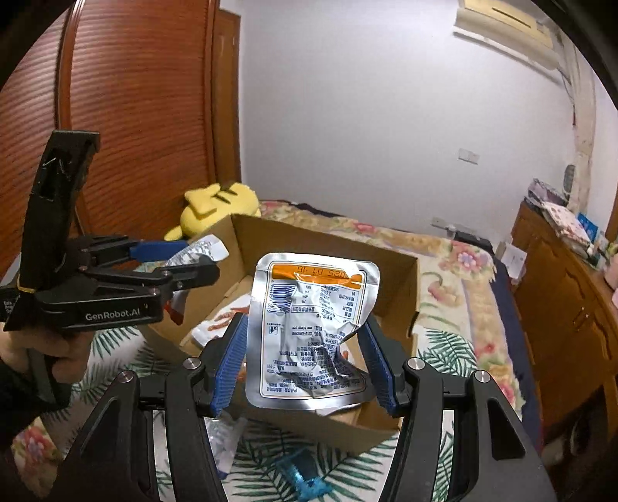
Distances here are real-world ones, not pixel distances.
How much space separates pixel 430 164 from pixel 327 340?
1.879 meters

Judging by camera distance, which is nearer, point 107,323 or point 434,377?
point 434,377

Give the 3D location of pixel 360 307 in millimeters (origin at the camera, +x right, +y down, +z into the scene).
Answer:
(29, 25, 114)

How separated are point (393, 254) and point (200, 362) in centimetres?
28.4

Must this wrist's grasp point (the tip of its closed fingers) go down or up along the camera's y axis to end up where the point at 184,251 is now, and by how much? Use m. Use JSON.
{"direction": "up", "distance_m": 0.040}

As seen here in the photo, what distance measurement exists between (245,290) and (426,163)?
68.12 inches

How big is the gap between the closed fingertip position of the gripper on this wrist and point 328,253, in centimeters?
22.4

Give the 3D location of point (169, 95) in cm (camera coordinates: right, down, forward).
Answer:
(-53.8, -65.3, 68.9)

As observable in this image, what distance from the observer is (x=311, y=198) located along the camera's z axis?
2091 millimetres

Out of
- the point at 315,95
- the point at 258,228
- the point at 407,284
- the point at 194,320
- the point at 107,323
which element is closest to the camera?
the point at 107,323

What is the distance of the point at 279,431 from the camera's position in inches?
8.49

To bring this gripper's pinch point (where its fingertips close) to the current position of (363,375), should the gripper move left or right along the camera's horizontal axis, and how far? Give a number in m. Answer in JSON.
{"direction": "right", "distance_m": 0.028}

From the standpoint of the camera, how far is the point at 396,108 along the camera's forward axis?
1411 mm

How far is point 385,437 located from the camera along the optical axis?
128mm

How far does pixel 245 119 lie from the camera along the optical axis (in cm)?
187.5

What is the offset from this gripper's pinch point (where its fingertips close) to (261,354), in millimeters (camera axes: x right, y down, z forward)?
(-21, 12, -20)

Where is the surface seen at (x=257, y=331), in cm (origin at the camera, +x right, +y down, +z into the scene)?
(-2.3, 3.8, 11.4)

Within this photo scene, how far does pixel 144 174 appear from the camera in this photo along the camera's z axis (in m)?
0.728

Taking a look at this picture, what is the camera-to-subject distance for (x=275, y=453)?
193 millimetres

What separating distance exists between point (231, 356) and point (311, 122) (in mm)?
1972

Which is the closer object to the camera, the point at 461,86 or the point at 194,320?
the point at 194,320

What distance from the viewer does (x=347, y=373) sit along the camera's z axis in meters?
0.101

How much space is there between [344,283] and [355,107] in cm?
184.0

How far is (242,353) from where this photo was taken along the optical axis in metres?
0.104

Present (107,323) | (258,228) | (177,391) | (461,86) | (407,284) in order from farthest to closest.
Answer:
(461,86) → (258,228) → (407,284) → (107,323) → (177,391)

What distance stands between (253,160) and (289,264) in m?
2.211

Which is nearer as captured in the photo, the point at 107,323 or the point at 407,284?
the point at 107,323
